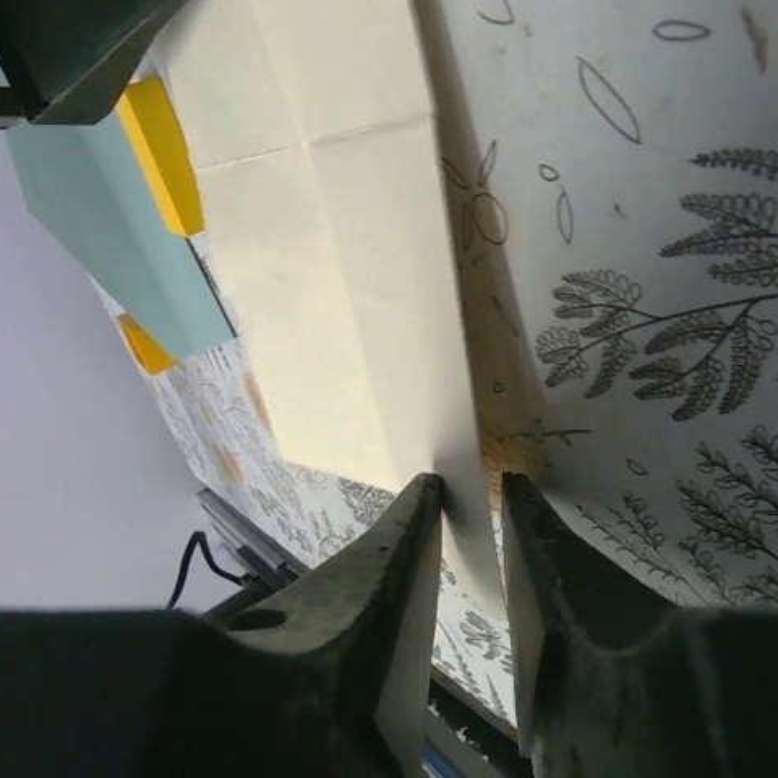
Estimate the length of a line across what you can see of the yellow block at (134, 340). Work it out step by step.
Actual size ≈ 4.1 cm
Edges: (118, 324), (164, 370)
Apparent size = √((164 − 118)² + (370 − 324)²) = 65 px
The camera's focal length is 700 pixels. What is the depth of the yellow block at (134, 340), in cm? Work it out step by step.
Distance from the camera = focal length × actual size ÷ apparent size = 700 × 4.1 ÷ 65 = 44.2 cm
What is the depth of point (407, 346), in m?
0.152
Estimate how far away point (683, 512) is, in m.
0.114
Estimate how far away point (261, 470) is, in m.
0.404
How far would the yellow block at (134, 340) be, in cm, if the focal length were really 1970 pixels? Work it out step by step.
Distance from the camera = focal length × actual size ÷ apparent size = 1970 × 4.1 ÷ 65 = 124.3 cm
